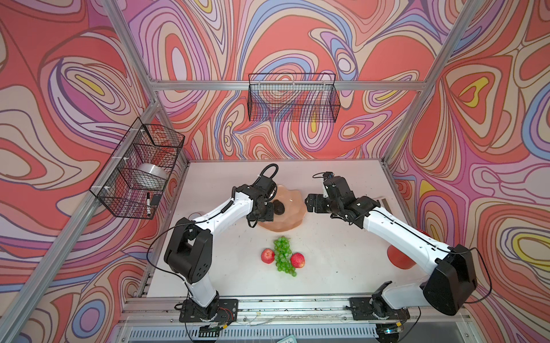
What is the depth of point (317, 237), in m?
0.937
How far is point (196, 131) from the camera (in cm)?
111.9
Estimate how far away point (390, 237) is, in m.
0.514
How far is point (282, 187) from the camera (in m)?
1.045
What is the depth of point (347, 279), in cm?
82.8
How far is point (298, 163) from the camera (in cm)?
124.0
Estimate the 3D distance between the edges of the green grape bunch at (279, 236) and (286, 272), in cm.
13.9
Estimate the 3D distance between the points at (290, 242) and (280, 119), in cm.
61.4
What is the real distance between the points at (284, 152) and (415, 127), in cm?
67.9
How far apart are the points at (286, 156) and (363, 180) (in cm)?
46.4
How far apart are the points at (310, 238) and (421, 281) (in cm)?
46.0
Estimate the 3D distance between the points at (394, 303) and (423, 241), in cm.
26.8
